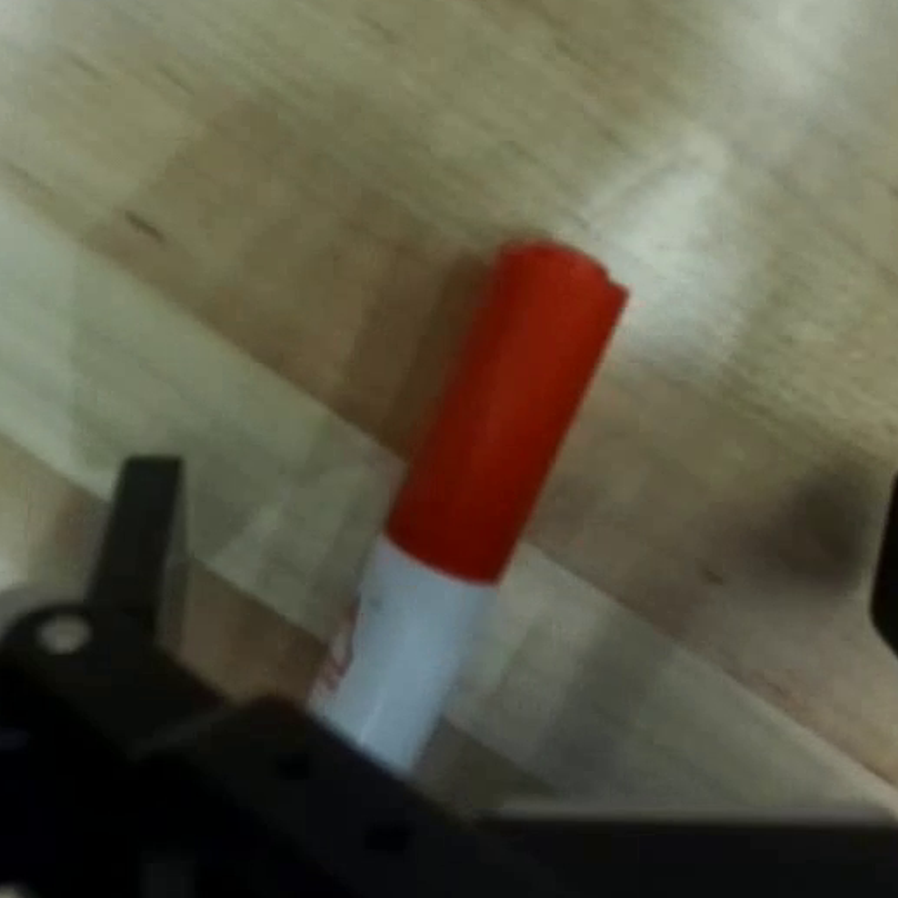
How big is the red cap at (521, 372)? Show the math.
Real size ≈ 4.2 cm
Endpoints: (438, 568), (574, 250)
Apparent size = sqrt((574 - 438)^2 + (568 - 250)^2) = 346 px
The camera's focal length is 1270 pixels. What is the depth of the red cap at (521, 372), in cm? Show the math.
Depth = focal length * real size / apparent size = 1270 * 4.2 / 346 = 15.4 cm
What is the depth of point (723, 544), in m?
0.167
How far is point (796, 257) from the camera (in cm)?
15.9
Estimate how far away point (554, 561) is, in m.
0.168
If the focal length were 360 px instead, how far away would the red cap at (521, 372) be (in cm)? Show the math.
Depth = focal length * real size / apparent size = 360 * 4.2 / 346 = 4.4 cm
